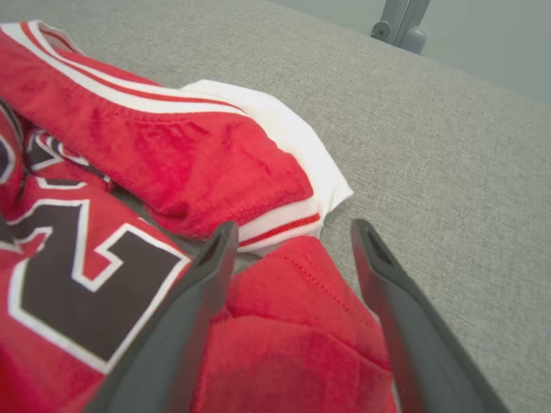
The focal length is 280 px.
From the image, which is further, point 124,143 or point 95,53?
point 95,53

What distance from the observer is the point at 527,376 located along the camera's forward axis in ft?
0.41

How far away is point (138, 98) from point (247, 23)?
155 millimetres

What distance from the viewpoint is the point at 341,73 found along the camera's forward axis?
21.7 centimetres

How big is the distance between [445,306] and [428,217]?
4.8 cm

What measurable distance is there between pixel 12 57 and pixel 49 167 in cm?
5.6

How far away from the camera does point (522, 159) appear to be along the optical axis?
0.19 metres

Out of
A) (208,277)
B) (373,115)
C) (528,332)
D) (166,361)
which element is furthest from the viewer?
(373,115)

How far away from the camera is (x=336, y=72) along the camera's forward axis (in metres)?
0.22

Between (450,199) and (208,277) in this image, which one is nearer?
(208,277)

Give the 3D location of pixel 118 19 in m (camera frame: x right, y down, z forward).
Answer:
(-0.132, -0.157, 0.233)

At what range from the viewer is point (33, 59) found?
138 millimetres

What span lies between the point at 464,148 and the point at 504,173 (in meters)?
0.03

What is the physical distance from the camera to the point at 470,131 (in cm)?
19.8

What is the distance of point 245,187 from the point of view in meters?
0.13

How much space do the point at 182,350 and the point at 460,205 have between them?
0.549ft

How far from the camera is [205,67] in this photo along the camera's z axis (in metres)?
0.21

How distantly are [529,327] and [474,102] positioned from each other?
0.17m

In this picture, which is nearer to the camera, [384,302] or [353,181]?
[384,302]

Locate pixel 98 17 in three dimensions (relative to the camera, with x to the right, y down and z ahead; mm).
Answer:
(-150, -160, 234)

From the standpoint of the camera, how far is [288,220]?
5.12 inches

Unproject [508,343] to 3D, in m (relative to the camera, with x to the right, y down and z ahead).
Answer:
(0.112, 0.066, 0.129)

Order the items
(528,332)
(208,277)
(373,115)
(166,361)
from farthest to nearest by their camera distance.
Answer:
(373,115) → (528,332) → (208,277) → (166,361)
